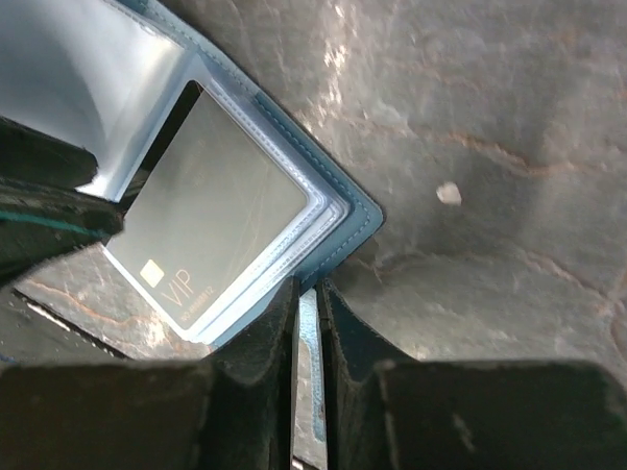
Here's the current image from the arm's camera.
Pixel (x=58, y=261) or pixel (x=411, y=116), farther from camera?
Pixel (x=58, y=261)
Which is further off, pixel (x=556, y=414) or pixel (x=429, y=230)?
Pixel (x=429, y=230)
Depth of pixel (x=115, y=58) from the viewer? (Unit: cm)
14.2 centimetres
